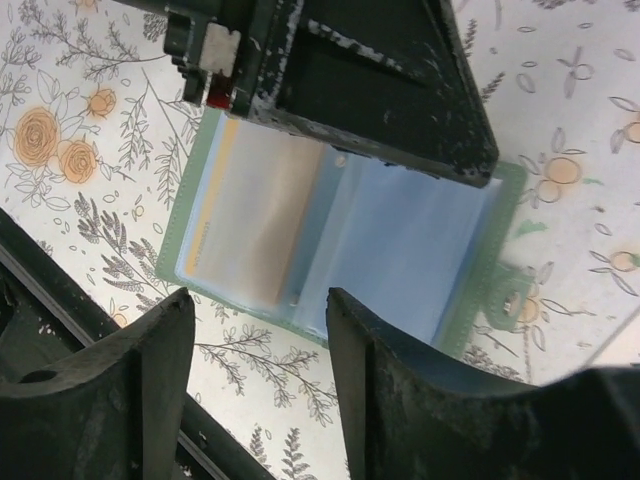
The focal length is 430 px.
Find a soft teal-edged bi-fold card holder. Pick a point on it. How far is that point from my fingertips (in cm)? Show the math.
Where the fingertips would meet: pixel (259, 298), depth ≈ 14.9 cm
Soft teal-edged bi-fold card holder: pixel (300, 219), depth ≈ 21.9 cm
Ahead = object depth − fingertip depth = 21.9 − 14.9 = 7.0 cm
Right of the fingertips ≈ 2.0 cm
Down from the fingertips ≈ -3.1 cm
Straight-line distance = √(ahead² + right² + down²) = √(7.0² + 2.0² + (-3.1)²) = 7.9 cm
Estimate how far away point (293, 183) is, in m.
0.220
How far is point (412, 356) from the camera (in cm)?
8.6
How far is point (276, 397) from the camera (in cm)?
22.1
